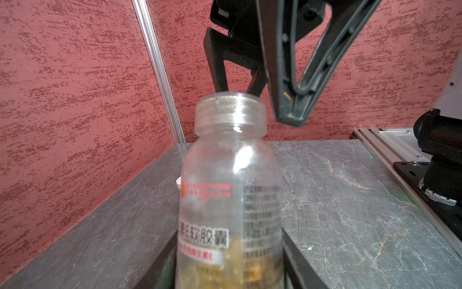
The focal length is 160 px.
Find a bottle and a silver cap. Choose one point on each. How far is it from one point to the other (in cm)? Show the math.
Bottle: pixel (230, 230), depth ≈ 5.9 cm
Silver cap: pixel (234, 108), depth ≈ 7.4 cm
Offset across the image ≈ 4.4 cm
Depth offset = 7.4 − 5.9 = 1.5 cm
Distance = √(offset across the image² + depth offset²) = √(4.4² + 1.5²) = 4.6 cm
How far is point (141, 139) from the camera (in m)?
0.613
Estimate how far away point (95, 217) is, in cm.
40.7
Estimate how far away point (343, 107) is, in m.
0.561
